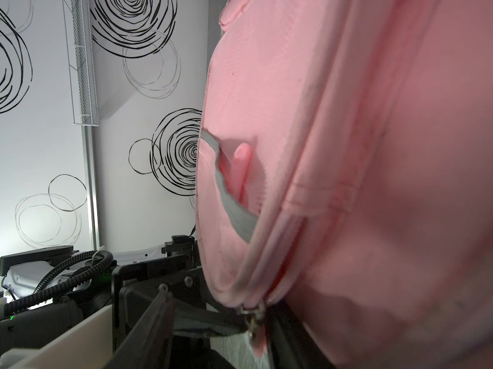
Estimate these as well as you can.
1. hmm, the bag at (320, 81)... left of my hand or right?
Confirmed: right.
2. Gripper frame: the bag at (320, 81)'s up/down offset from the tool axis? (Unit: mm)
Move 86 millimetres up.
